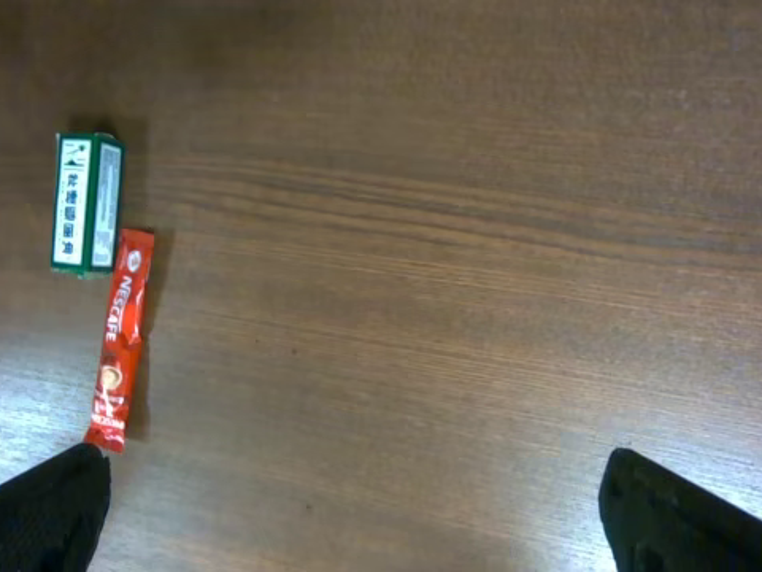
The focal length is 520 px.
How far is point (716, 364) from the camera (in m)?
0.29
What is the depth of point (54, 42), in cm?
37.6
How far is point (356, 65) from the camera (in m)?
0.33
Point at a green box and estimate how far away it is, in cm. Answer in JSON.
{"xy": [91, 151], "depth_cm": 34.1}
